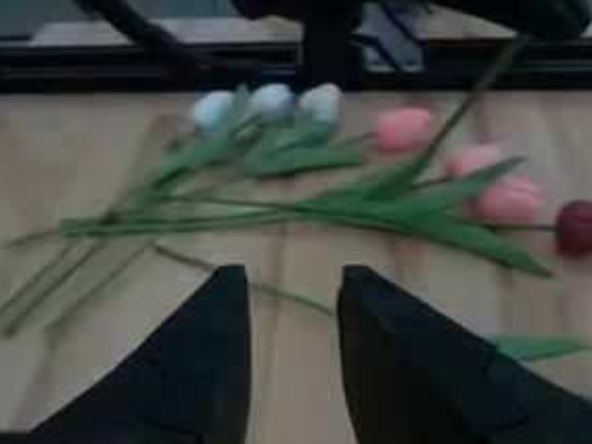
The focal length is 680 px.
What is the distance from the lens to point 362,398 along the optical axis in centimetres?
9.6

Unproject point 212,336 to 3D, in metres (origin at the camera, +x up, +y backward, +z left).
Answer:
(-0.013, -0.079, 0.010)

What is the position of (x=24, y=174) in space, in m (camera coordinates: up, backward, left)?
(0.039, -0.549, 0.227)

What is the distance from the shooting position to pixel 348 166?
54.0 centimetres

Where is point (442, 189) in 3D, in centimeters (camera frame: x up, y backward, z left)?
(2.4, -49.8, -10.3)

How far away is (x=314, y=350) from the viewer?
40.3 centimetres

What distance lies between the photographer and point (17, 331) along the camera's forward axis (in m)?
0.416

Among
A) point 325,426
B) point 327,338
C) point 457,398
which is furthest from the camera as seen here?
point 327,338

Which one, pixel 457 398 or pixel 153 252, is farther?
pixel 153 252

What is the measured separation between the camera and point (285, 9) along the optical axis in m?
0.267

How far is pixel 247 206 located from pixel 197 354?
43.4 cm

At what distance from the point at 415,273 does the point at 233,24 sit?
0.417m

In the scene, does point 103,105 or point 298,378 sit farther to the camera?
point 103,105

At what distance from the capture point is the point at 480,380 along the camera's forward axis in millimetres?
71

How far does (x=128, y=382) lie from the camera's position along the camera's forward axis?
0.068 meters

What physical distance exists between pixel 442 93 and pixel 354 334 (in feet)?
1.832

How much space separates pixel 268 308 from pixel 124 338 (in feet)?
0.296

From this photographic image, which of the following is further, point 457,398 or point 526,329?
point 526,329

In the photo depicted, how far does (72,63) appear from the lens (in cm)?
68.0

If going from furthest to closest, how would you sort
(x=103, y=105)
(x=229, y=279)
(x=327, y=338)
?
(x=103, y=105), (x=327, y=338), (x=229, y=279)

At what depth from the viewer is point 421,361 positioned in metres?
0.075

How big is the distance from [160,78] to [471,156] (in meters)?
0.307

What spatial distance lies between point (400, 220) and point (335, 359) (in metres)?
0.125
